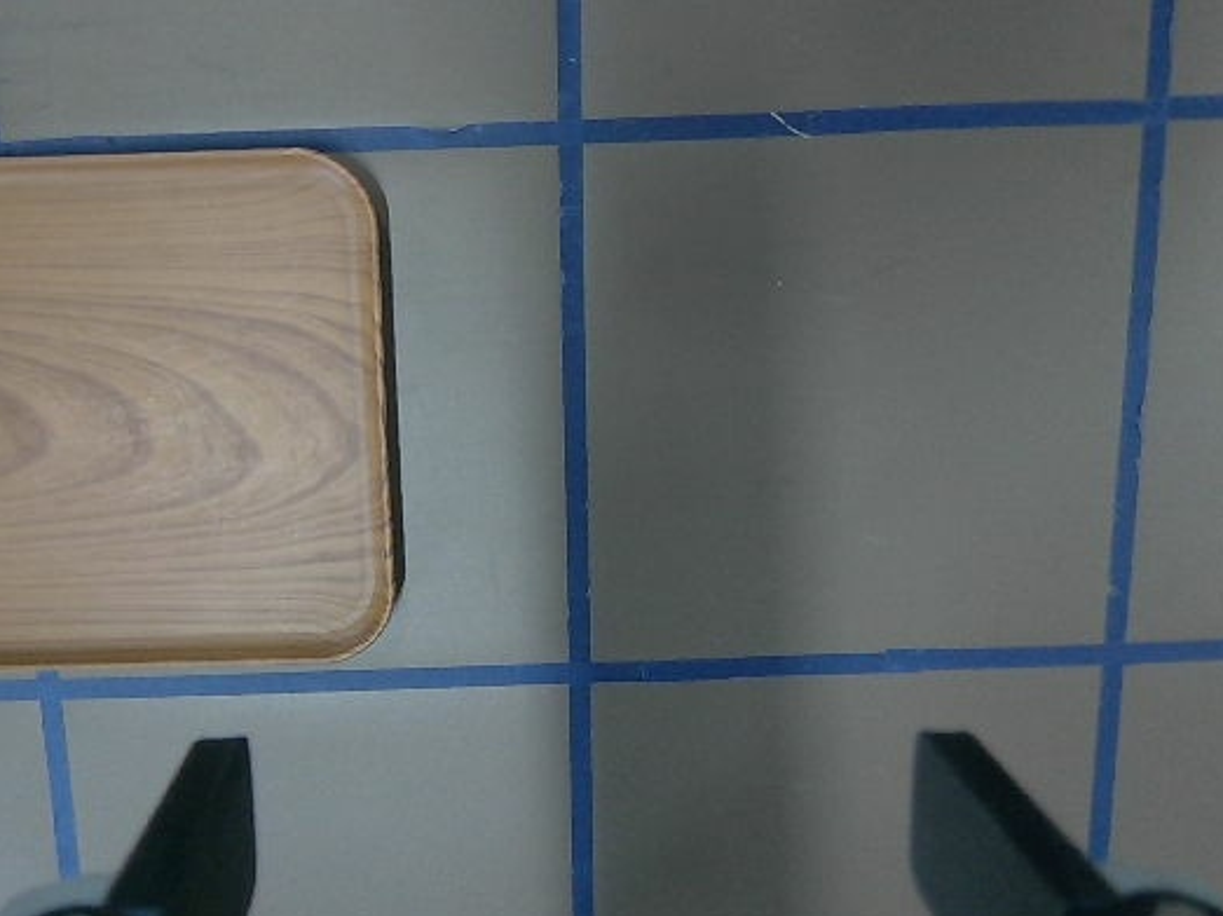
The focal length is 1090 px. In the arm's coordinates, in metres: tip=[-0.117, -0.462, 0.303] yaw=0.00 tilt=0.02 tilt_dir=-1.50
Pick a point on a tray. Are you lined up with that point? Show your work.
Tray: pixel (59, 401)
Going straight down, the gripper lands at: (524, 409)
Gap right in the image ≈ -0.202 m
Gap up in the image ≈ 0.007 m
Image right, in the arm's axes = (cos(yaw), sin(yaw)) = (cos(0.00), sin(0.00)) = (1.000, 0.000)
Image up, in the arm's axes = (-sin(yaw), cos(yaw)) = (0.000, 1.000)
Move = gap right × image right + gap up × image up = -0.202 × (1.000, 0.000) + 0.007 × (0.000, 1.000) = (-0.202, 0.007) m
New position = tip + move = (-0.117, -0.462) + (-0.202, 0.007) = (-0.319, -0.455) m
Length of the move = √((-0.202)² + 0.007²) = 0.202 m
Lined up (within 0.02 m)? 0.202 ≥ 0.02, so no
